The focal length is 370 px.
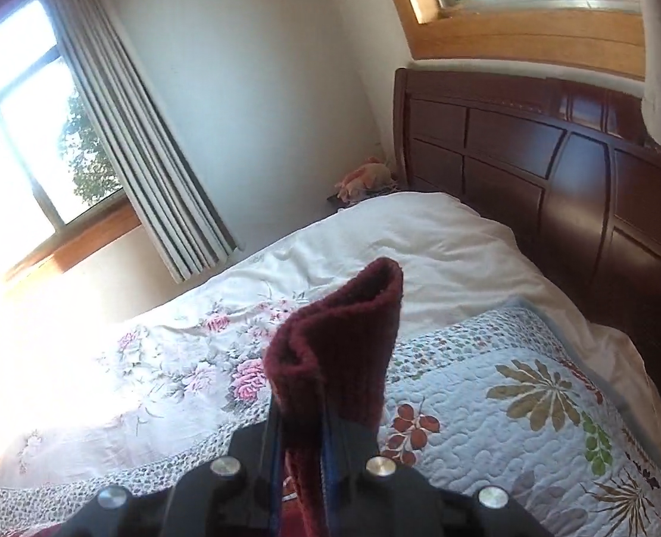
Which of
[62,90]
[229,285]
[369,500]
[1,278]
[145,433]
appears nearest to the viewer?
[369,500]

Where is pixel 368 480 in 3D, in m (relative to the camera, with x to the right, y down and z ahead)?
(0.009, 0.046, 0.071)

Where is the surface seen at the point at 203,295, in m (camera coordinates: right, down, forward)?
(-0.448, 0.091, 1.244)

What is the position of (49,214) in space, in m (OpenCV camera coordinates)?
(-1.643, -0.373, 1.686)

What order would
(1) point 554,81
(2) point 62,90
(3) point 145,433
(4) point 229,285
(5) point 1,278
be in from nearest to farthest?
1. (1) point 554,81
2. (3) point 145,433
3. (4) point 229,285
4. (2) point 62,90
5. (5) point 1,278

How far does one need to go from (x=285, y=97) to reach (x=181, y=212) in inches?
30.97

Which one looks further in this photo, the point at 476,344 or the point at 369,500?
the point at 476,344

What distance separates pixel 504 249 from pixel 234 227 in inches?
56.46

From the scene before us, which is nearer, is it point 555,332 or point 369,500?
point 369,500

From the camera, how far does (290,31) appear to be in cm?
158.6

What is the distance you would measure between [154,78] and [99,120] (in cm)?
32.5

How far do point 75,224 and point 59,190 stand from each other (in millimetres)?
230

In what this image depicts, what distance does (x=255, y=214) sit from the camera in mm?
1916

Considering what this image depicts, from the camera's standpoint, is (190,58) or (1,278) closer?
(190,58)

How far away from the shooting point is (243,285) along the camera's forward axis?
3.877 feet

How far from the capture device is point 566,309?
66.8cm

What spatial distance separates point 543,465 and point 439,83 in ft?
3.702

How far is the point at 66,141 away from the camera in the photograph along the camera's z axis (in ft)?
5.130

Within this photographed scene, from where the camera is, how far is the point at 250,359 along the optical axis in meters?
0.889

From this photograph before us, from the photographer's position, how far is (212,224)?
1.777 meters

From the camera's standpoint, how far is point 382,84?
159.5cm

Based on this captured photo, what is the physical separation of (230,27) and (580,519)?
2.033 metres

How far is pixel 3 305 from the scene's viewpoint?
64.59 inches
